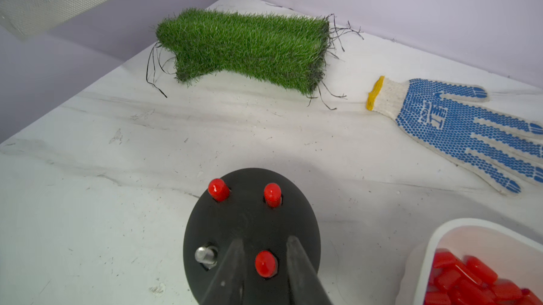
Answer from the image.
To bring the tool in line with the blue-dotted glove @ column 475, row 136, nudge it right.
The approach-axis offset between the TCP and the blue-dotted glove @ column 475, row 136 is 7.2 inches.
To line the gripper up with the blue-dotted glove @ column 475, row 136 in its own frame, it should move 11.3 inches right and 1.5 inches down.
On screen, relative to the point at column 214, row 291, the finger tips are higher.
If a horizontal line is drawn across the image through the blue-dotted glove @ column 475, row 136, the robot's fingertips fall below it.
